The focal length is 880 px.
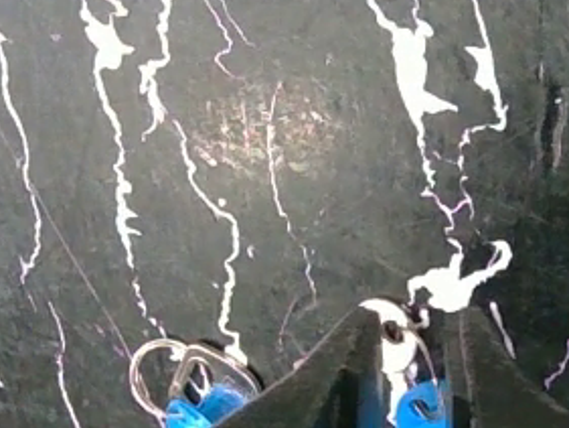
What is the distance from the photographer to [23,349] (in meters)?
0.231

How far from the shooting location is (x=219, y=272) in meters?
0.185

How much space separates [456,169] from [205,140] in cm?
5.2

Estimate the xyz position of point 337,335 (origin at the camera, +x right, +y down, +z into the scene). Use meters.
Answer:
(0.008, 0.018, 0.132)

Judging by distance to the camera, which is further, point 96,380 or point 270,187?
point 96,380

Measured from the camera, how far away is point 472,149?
5.63 inches

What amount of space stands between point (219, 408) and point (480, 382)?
102 mm

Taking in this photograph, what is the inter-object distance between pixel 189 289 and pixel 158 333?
0.017 metres

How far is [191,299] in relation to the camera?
19.2 cm

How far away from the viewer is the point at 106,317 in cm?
20.9

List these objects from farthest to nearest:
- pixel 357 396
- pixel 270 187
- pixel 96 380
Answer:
pixel 96 380, pixel 270 187, pixel 357 396

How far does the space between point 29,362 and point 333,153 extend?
112 millimetres

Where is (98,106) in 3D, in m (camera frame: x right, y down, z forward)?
(-0.036, -0.021, 0.186)

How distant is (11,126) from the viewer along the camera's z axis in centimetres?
20.2

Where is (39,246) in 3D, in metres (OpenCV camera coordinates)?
(-0.054, 0.007, 0.212)

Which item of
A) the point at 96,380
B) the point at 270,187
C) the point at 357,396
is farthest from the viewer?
the point at 96,380

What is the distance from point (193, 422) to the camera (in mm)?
199

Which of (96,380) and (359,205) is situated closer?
(359,205)

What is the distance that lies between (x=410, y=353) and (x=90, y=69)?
0.084 meters

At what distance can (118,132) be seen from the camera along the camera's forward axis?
0.609 ft

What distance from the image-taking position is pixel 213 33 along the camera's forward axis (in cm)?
16.4

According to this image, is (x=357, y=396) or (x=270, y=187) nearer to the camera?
(x=357, y=396)
